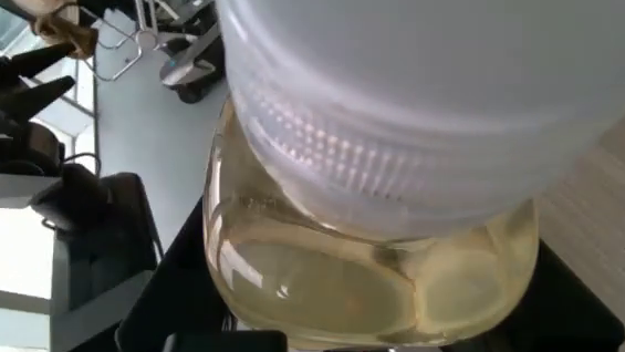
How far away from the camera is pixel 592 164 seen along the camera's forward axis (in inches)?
12.94

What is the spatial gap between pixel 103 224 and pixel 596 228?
57.2 centimetres

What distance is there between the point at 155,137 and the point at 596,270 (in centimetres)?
222.9

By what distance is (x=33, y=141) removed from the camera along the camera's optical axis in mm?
433

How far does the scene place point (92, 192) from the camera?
49.6 cm

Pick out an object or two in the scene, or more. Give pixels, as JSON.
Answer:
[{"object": "bottle", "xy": [376, 254]}]

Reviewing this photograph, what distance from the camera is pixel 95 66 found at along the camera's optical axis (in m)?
3.162

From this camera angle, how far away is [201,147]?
1900 millimetres

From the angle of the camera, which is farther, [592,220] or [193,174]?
[193,174]

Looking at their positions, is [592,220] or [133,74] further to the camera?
[133,74]

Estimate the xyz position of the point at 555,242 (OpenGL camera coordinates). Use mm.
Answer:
(210, -58, -312)

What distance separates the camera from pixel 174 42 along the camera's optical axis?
6.657 feet

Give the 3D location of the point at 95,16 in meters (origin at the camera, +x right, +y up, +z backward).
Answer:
(-1.582, 1.168, -2.584)

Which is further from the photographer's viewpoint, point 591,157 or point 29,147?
point 29,147

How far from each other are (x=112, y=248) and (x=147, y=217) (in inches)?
2.56

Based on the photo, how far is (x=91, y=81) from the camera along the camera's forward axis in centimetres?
300.0

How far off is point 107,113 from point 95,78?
2.212 ft

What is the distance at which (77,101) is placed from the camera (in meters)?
2.749
